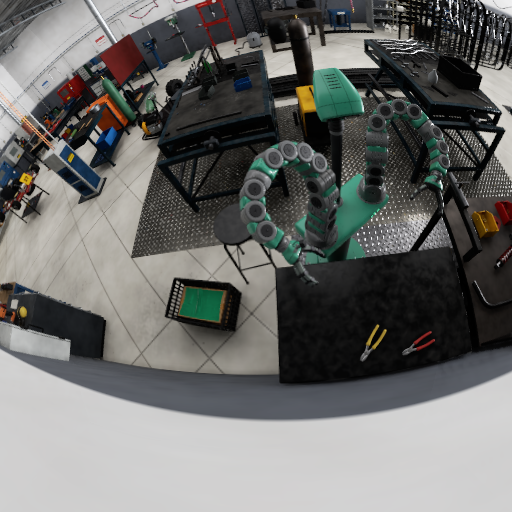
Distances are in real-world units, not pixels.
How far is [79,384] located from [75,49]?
10.154 meters

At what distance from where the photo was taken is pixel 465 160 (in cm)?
212.5

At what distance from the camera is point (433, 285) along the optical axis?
3.123 ft

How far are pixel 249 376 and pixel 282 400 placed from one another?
116.1cm

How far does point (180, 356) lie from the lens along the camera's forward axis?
2101 millimetres

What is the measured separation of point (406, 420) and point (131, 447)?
0.368 m

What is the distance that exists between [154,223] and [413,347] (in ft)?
9.494

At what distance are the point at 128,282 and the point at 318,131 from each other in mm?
2762

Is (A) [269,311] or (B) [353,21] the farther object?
(B) [353,21]

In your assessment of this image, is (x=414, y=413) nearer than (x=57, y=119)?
Yes

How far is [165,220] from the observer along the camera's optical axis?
2.823 m

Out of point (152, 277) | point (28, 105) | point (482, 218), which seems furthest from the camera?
point (28, 105)

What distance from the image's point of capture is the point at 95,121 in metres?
3.208

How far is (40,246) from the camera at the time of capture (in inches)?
143.11

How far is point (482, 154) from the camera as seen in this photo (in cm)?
208.5

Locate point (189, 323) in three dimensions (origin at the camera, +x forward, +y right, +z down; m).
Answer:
(2.082, -0.592, 0.601)

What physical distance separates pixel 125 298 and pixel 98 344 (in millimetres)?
640

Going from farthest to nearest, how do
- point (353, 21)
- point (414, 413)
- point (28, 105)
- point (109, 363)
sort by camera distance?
point (28, 105)
point (353, 21)
point (109, 363)
point (414, 413)

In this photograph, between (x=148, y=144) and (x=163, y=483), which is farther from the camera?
(x=148, y=144)

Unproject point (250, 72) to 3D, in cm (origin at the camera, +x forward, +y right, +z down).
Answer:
(216.8, -6.0, -200.4)

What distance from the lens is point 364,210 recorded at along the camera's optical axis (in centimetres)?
129.2

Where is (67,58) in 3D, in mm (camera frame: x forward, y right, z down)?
(4763, -6623, -6939)

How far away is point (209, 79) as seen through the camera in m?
2.227
